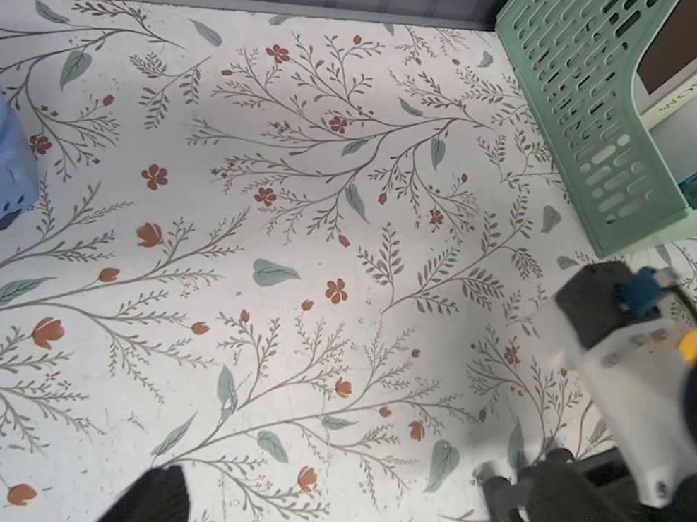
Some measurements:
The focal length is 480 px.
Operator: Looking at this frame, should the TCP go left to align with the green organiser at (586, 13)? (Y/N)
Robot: N
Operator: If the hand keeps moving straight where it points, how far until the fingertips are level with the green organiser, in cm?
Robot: 36.5 centimetres
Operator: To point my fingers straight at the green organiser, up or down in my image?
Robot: Up
